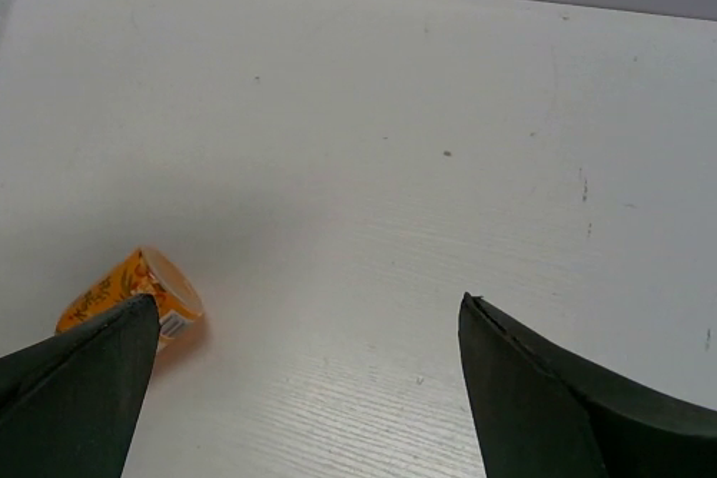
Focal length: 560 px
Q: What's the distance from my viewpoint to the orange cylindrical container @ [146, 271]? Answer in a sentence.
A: The estimated depth of the orange cylindrical container @ [146, 271] from the camera is 35 cm.
